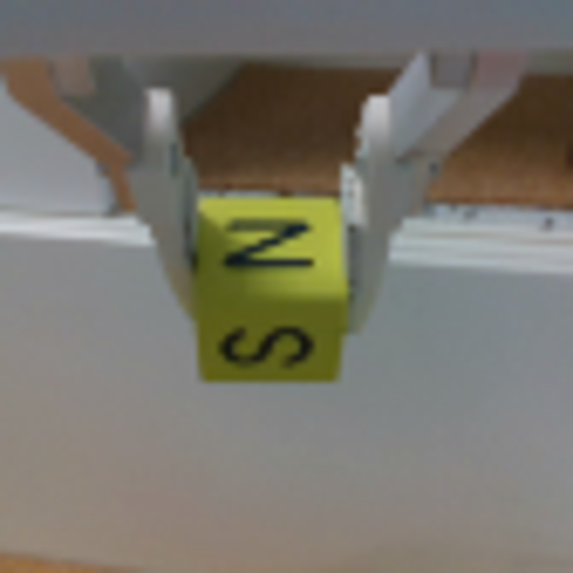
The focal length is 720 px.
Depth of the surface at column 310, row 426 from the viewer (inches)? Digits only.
15.2

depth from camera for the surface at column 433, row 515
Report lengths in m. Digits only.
0.405

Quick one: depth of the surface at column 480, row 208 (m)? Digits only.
0.356

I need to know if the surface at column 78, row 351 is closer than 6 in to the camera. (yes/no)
No

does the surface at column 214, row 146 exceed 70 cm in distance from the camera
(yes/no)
No

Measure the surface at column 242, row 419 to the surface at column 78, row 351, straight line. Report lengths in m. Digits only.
0.095

